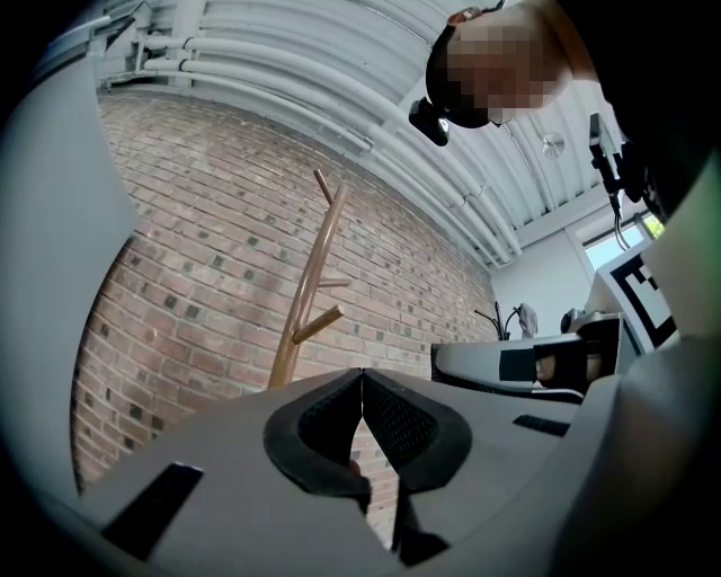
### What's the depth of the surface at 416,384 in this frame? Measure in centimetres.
Approximately 8.2 centimetres

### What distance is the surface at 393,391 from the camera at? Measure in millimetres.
Approximately 76 millimetres

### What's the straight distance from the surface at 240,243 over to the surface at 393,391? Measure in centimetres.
Approximately 63.7 centimetres

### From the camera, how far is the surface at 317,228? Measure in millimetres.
Approximately 695 millimetres

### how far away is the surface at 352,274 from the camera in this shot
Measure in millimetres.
Approximately 712 millimetres

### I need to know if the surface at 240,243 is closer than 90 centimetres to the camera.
Yes

